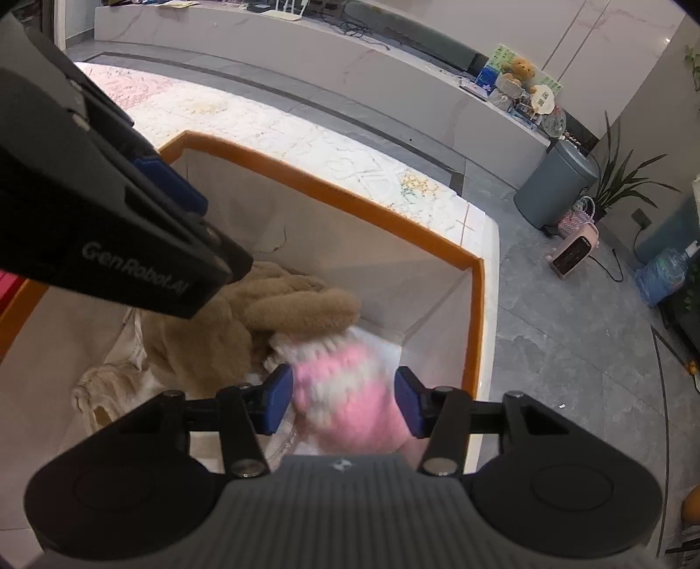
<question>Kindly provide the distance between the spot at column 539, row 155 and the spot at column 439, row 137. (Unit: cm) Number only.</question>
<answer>46.8</answer>
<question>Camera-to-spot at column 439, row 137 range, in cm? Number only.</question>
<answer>131.9</answer>
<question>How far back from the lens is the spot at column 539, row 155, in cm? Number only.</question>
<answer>118.0</answer>
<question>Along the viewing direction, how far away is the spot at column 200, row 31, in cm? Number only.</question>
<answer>117.2</answer>
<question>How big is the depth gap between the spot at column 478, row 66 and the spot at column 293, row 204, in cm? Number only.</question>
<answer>100.3</answer>
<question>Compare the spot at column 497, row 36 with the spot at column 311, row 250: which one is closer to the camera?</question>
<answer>spot at column 311, row 250</answer>
